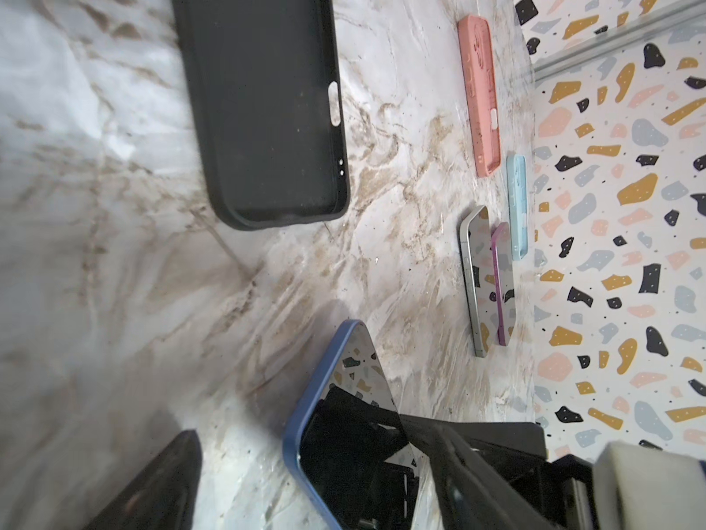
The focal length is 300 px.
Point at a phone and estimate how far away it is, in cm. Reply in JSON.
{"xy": [474, 232], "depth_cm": 29.2}
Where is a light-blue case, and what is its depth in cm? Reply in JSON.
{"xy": [515, 166], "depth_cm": 43.6}
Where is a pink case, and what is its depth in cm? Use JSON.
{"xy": [474, 30], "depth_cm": 31.8}
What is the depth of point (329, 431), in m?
0.129
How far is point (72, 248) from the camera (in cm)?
8.0
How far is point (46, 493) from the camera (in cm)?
7.6
